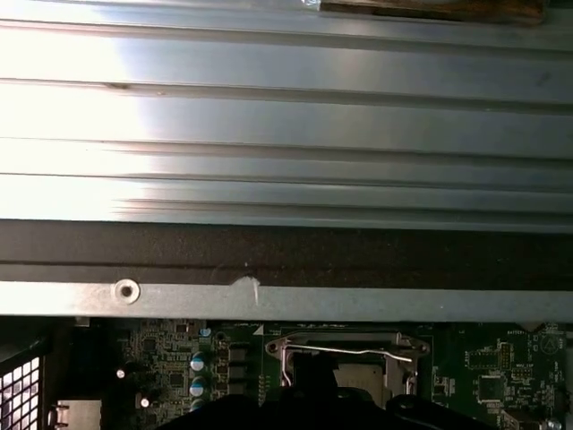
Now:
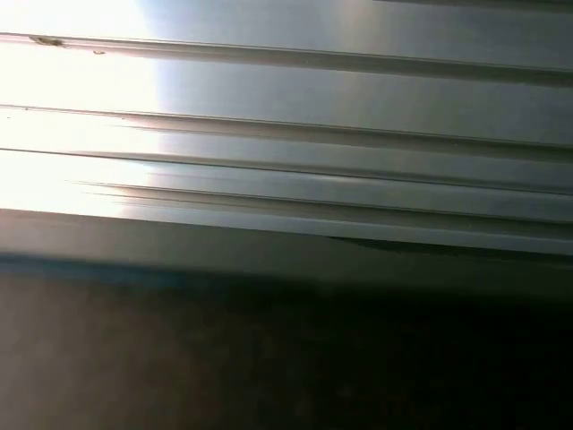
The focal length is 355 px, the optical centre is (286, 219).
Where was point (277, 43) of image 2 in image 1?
[287, 84]
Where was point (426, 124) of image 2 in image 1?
[406, 143]
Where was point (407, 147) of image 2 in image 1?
[393, 161]
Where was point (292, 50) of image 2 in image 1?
[300, 89]
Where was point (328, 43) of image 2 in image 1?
[327, 83]
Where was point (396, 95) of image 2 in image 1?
[382, 122]
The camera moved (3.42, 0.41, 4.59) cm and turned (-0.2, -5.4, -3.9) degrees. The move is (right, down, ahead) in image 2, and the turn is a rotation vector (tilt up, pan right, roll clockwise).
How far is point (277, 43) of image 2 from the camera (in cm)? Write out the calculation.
Match in image 1: (287, 84)
Lens distortion: small
Without the rotation = (287, 84) rotated by (0.2, 5.4, 3.9) degrees = (330, 83)
Parallax in x = 330 − 277 = 53 px
Pixels from centre = 330 − 286 = 44 px
Depth = (focal length × move right − pixels from centre × move ahead) / parallax = (355 × 3.42 − 44 × 4.59) / 53 = (1214.1 − 201.96) / 53 = 1012.14 / 53 = 19.1 cm
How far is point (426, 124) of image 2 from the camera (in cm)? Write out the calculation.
Match in image 1: (406, 143)
Lens distortion: small
Without the rotation = (406, 143) rotated by (0.2, 5.4, 3.9) degrees = (450, 149)
Parallax in y = 149 − 124 = 25 px
Pixels from centre = 149 − 219 = -70 px
Depth = (focal length × move down − pixels from centre × move ahead) / parallax = (355 × 0.41 − (-70) × 4.59) / 25 = (145.55 − (-321.3)) / 25 = 466.85 / 25 = 18.7 cm
